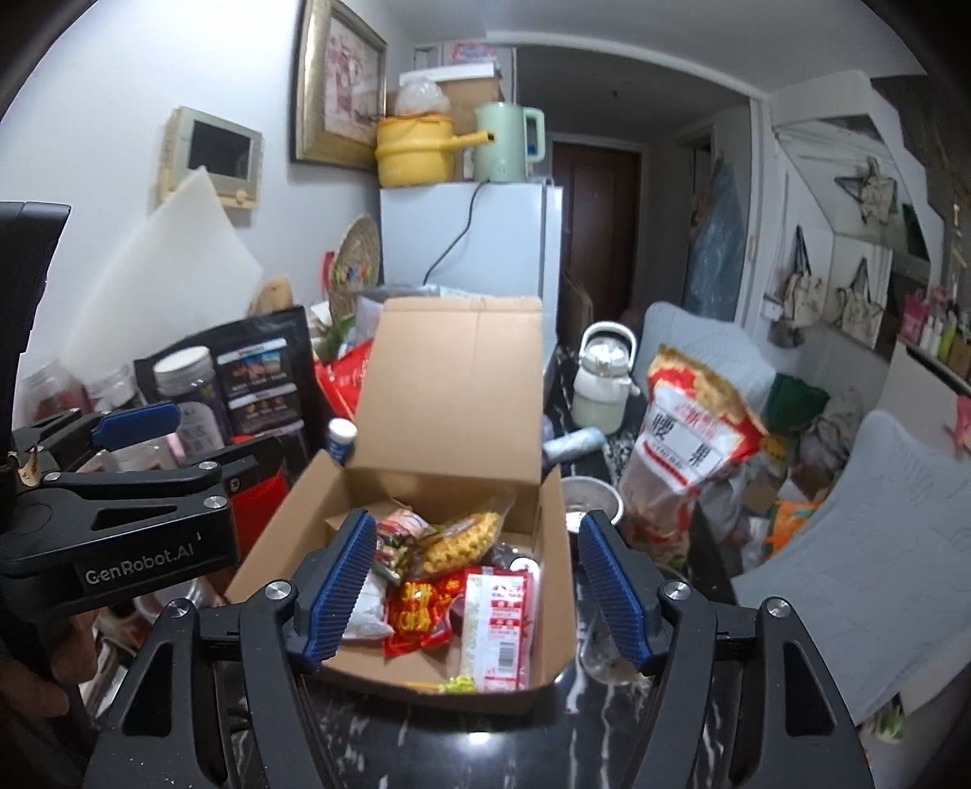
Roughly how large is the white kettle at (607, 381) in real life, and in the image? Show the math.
Physical size ≈ 19.1 cm
Edges: (600, 429), (616, 322)
Apparent size = √((616 - 600)² + (429 - 322)²) = 108 px
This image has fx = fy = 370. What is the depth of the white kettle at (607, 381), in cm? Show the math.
Depth = focal length · physical size / apparent size = 370 · 19.1 / 108 = 65.4 cm
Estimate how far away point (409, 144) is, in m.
0.781
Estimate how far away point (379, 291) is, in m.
0.606
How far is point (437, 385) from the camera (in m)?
0.461
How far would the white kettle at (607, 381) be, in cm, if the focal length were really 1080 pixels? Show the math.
Depth = focal length · physical size / apparent size = 1080 · 19.1 / 108 = 191.0 cm
